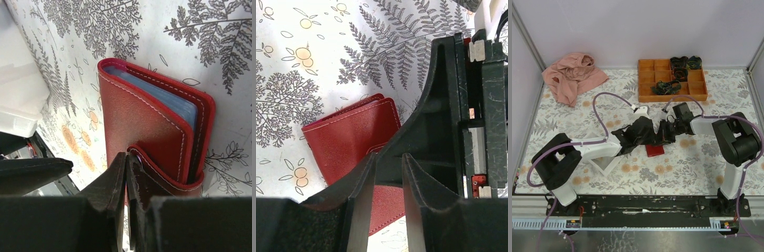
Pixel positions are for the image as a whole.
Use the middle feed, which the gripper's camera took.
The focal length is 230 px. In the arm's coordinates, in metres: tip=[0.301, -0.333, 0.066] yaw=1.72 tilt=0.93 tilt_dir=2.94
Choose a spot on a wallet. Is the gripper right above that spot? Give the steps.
Wallet: pixel (346, 136)
Where the gripper would land: (379, 153)
Offset right in the picture ≈ -0.018 m
Offset up in the picture ≈ 0.012 m
Picture right, in the arm's axes = (cos(yaw), sin(yaw)) = (cos(1.72), sin(1.72)) = (-0.149, 0.989)
Picture up, in the arm's axes = (-sin(yaw), cos(yaw)) = (-0.989, -0.149)
Move = offset right * picture right + offset up * picture up = -0.018 * (-0.149, 0.989) + 0.012 * (-0.989, -0.149) = (-0.009, -0.020) m
Goal = tip + move = (0.301, -0.333) + (-0.009, -0.020) = (0.292, -0.353) m
Distance to move = sqrt((-0.009)^2 + (-0.020)^2) = 0.022 m
Lined up (within 0.02 m)? 0.022 >= 0.02, so no
